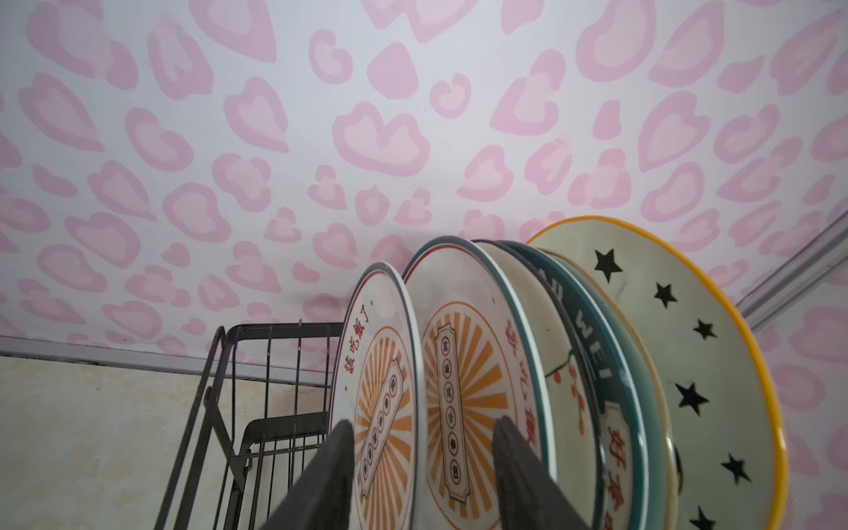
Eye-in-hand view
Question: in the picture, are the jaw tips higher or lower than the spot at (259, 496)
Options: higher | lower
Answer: higher

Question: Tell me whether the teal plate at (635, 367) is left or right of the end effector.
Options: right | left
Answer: right

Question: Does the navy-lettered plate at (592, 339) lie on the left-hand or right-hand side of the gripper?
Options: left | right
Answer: right

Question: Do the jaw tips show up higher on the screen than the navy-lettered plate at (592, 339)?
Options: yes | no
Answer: no

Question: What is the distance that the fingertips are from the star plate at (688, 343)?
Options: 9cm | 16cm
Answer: 16cm

